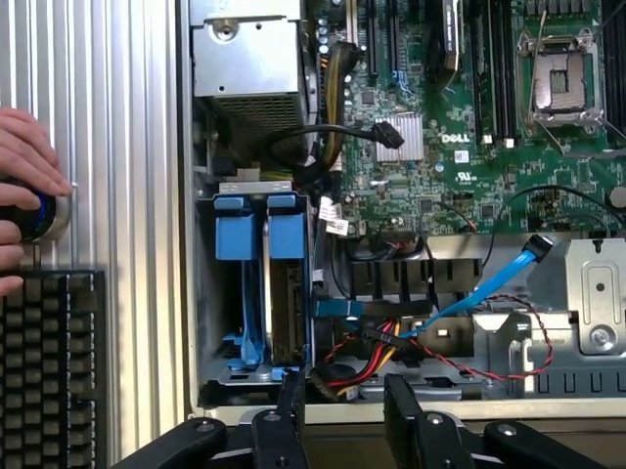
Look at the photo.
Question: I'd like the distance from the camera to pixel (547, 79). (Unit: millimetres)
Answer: 367 millimetres

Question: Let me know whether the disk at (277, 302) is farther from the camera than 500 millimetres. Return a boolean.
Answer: false

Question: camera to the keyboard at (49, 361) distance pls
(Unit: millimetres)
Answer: 361 millimetres

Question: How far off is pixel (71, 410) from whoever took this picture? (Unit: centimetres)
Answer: 36.5 centimetres

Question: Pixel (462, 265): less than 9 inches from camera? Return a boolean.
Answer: false

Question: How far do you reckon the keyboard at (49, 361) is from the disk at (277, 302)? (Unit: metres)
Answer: 0.268 metres

